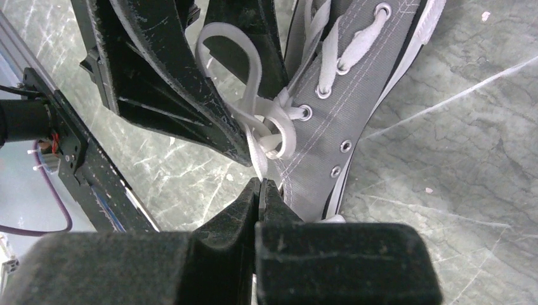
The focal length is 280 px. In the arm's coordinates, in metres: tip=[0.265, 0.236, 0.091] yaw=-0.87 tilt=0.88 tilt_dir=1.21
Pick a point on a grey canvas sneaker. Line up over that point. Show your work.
Grey canvas sneaker: at (303, 127)
Spot straight below the gripper: (320, 162)
Offset right in the picture ≈ 0.013 m, ignoring height (the point only appears left of the landing spot because of the viewpoint)
Offset up in the picture ≈ 0.031 m
Picture right, in the arm's axes = (cos(yaw), sin(yaw)) = (cos(-0.87), sin(-0.87)) = (0.645, -0.764)
Picture up, in the arm's axes = (-sin(yaw), cos(yaw)) = (0.764, 0.645)
Move = offset right × picture right + offset up × picture up = 0.013 × (0.645, -0.764) + 0.031 × (0.764, 0.645) = (0.032, 0.010) m
Goal = tip + move = (0.265, 0.236) + (0.032, 0.010) = (0.297, 0.246) m
Length of the move = √(0.032² + 0.010²) = 0.034 m
Already lined up (within 0.02 m)? 0.034 ≥ 0.02, so no
